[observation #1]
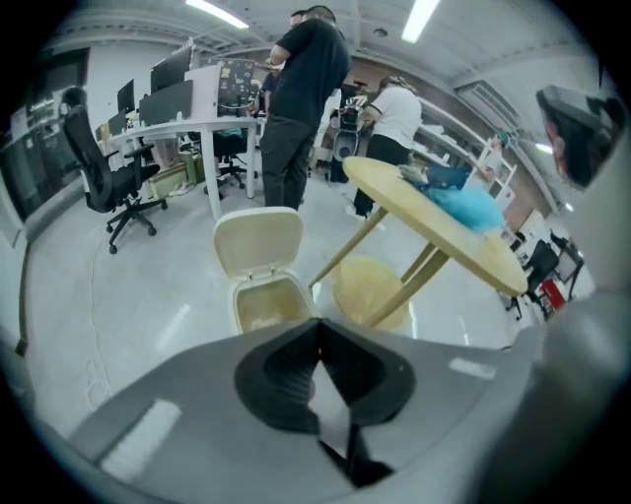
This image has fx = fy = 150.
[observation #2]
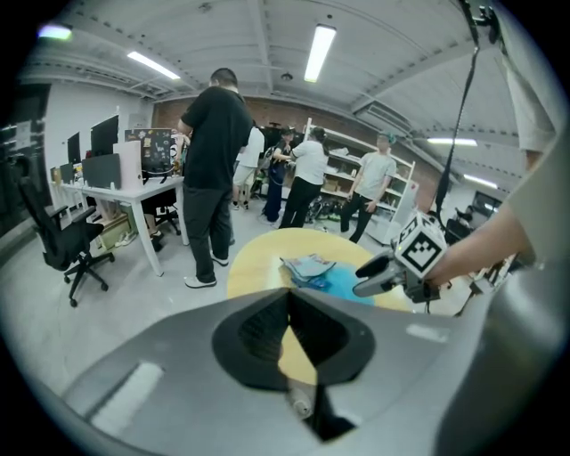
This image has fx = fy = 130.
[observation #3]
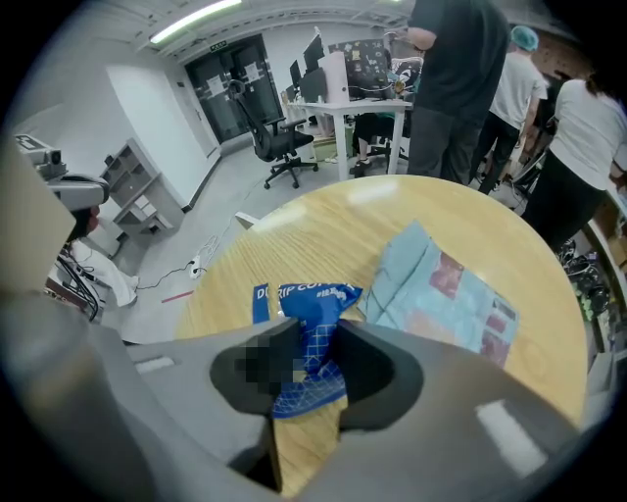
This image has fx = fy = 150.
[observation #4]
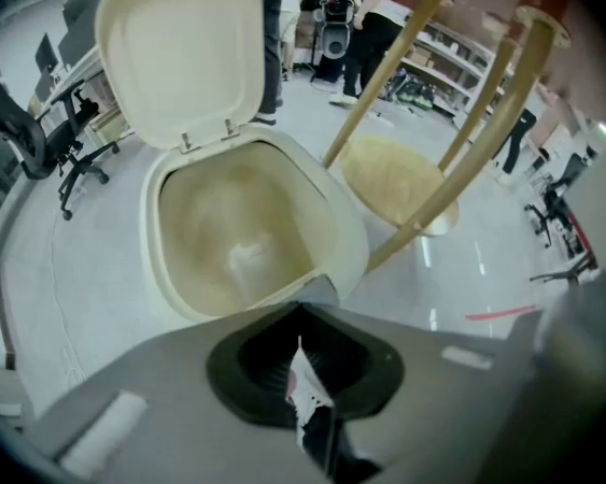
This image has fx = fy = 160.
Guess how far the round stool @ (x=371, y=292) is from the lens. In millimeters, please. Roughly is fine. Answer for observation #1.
I'd estimate 604 mm.
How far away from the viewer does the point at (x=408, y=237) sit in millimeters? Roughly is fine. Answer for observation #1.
It's 1651 mm away.
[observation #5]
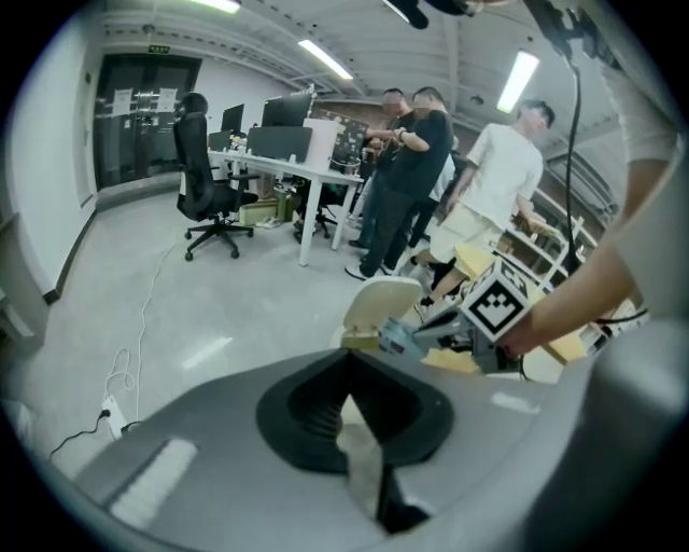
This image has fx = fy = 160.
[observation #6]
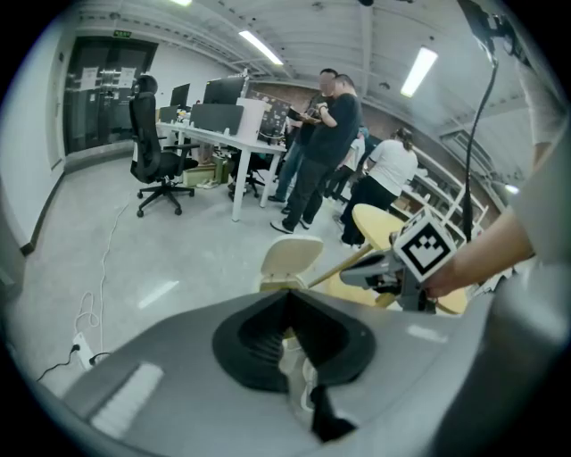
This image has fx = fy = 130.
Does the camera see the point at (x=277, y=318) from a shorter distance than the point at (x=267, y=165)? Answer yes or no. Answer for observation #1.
Yes.
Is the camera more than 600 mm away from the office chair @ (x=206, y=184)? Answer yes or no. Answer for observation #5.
Yes.
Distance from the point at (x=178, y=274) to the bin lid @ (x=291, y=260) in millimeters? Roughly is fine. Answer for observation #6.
Somewhere around 778 mm.
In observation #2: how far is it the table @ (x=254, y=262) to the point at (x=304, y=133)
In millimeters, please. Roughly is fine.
Around 3329 mm.
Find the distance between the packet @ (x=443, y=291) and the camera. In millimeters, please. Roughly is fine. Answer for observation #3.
104 mm or so.
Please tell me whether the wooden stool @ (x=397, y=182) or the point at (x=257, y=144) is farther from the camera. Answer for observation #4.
The farther one is the wooden stool @ (x=397, y=182).
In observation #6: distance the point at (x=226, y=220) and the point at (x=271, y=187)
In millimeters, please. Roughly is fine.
My estimate is 1339 mm.
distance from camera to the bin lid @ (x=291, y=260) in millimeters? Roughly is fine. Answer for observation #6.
441 mm.
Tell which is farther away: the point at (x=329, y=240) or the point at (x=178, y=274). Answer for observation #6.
That would be the point at (x=329, y=240).
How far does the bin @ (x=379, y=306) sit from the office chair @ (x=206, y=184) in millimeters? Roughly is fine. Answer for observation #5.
That's roughly 1226 mm.
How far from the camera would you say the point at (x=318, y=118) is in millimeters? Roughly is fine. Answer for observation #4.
Looks like 989 mm.
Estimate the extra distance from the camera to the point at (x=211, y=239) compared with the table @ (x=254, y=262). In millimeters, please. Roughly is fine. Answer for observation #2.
The point at (x=211, y=239) is farther by 704 mm.
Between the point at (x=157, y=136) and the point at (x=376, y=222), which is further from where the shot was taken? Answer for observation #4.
I think the point at (x=376, y=222).
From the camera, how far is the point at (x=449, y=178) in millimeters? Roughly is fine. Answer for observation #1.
I'd estimate 224 mm.
